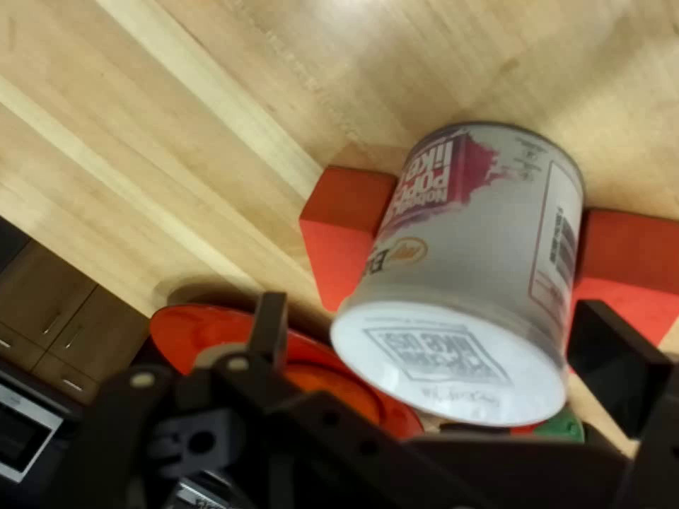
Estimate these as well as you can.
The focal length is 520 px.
farther one between the surface at (x=154, y=75) and the table located at (x=165, y=163) = The table located at (x=165, y=163)
the surface at (x=247, y=224) camera depth = 33.7 cm
range to the surface at (x=541, y=24) = 16.9 cm
